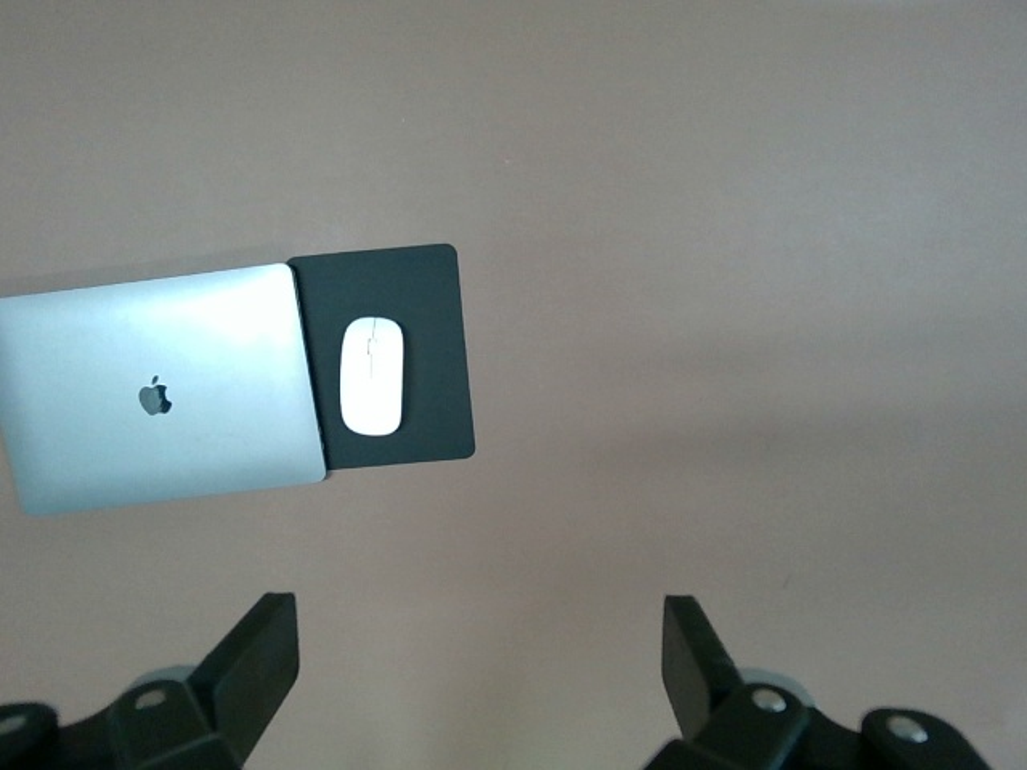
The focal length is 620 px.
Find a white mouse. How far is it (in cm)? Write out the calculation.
Pixel: (373, 340)
Endpoints: (372, 318), (372, 435)
Apparent span = 435 - 318 = 117 px
Actual span ≈ 11.1 cm
Distance = focal length · actual span / apparent span = 620 · 11.1 / 117 = 58.8 cm
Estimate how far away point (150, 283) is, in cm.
57.1
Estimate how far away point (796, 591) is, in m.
0.643
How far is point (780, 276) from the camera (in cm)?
59.6
